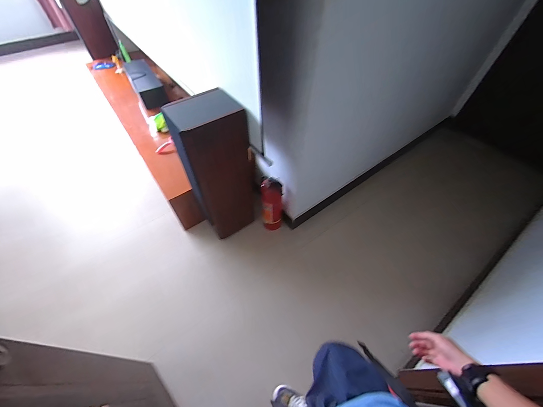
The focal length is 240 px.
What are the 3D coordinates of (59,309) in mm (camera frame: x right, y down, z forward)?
(-1472, 736, 1629)

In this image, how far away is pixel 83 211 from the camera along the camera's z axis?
7.230 feet

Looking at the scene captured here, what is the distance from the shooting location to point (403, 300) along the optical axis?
4.354 ft

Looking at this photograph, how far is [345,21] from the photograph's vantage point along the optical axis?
24.65 inches

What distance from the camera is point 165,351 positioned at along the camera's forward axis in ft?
5.703

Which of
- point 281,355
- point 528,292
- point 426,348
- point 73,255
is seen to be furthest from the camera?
point 73,255

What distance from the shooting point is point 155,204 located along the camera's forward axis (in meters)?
2.348

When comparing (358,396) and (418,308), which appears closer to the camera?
(358,396)

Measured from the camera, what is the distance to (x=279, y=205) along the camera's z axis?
4.874ft

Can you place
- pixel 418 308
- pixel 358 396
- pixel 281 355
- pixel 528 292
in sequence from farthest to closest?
1. pixel 281 355
2. pixel 418 308
3. pixel 528 292
4. pixel 358 396

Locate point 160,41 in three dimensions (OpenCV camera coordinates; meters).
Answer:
(-0.921, -1.346, 1.955)

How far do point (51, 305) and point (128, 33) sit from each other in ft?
7.457

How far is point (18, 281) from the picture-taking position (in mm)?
1698

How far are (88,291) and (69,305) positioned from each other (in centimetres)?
13.4

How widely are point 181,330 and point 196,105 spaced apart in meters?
1.673

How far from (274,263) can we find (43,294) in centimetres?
166.8

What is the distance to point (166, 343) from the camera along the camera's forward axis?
1755mm

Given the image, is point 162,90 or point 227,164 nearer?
point 227,164

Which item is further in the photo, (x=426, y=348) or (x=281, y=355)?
(x=281, y=355)

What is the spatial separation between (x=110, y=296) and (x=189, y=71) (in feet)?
5.975

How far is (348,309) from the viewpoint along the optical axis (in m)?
1.692

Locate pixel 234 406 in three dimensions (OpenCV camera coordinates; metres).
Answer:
(-0.251, 1.386, 1.601)

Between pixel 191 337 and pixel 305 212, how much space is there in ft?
4.349
